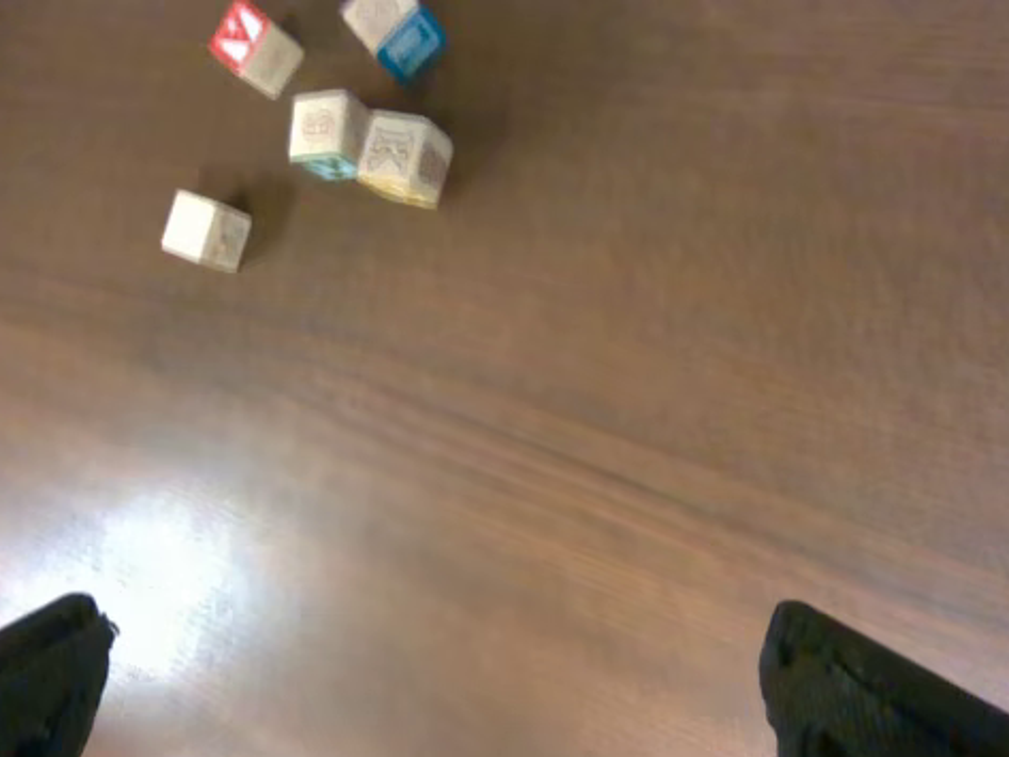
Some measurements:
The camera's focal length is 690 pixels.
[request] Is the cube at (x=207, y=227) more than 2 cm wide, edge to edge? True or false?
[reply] true
